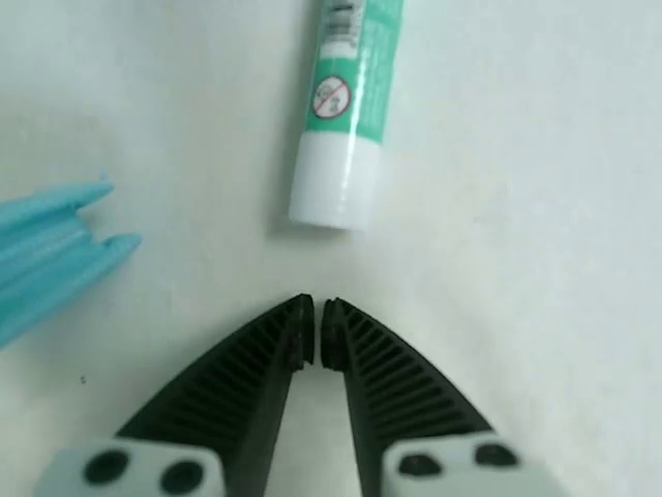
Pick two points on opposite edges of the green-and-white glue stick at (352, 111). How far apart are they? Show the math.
Physical span ≈ 2.3 cm
Edge pixels: (307, 104), (387, 118)
Span in the image = sqrt((387 - 307)^2 + (118 - 104)^2) = 81 px
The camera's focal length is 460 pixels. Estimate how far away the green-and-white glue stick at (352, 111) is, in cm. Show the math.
Depth = focal length * physical span / span in the image = 460 * 2.3 / 81 = 13.1 cm
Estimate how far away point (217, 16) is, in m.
0.147
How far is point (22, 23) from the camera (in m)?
0.155
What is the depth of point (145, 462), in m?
0.073
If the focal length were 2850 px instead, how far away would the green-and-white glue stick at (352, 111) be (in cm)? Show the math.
Depth = focal length * physical span / span in the image = 2850 * 2.3 / 81 = 80.9 cm
